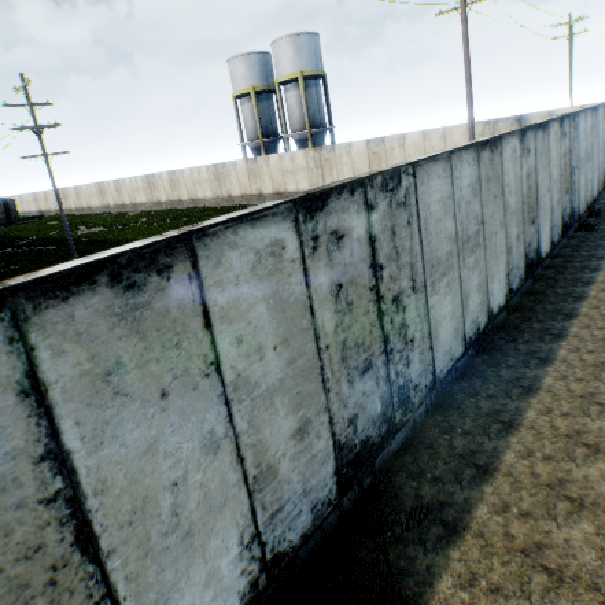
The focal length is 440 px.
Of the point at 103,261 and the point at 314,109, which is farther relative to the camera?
the point at 314,109

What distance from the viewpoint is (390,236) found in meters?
5.47

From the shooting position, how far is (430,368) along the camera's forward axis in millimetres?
6708

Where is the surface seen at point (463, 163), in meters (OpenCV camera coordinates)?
(2.59, -2.26, 6.97)

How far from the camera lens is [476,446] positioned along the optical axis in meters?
6.23

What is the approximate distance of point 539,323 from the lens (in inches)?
359

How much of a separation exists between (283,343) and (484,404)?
427 cm

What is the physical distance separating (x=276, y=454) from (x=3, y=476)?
90.8 inches

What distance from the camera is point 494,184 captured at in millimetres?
8161

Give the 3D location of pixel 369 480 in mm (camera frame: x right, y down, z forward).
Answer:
(808, 2133, 5673)

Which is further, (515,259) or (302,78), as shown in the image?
(302,78)

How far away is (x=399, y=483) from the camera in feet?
19.2

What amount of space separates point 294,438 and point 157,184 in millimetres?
42069

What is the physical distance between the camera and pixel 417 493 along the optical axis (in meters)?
5.67

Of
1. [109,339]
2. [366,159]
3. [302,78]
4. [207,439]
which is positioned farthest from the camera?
[302,78]

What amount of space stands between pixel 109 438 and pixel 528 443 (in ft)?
17.6

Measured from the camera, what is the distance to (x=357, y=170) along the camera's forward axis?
2703 cm

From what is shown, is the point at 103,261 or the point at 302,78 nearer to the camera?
the point at 103,261

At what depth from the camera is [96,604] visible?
10.1 ft

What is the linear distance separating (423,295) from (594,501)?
2925 mm

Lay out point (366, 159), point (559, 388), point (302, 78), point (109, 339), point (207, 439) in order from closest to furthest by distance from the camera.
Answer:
point (109, 339), point (207, 439), point (559, 388), point (366, 159), point (302, 78)

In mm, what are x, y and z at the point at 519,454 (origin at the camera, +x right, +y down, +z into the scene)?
(2765, 1906, 5988)

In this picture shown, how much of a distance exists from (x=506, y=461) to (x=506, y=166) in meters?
5.62
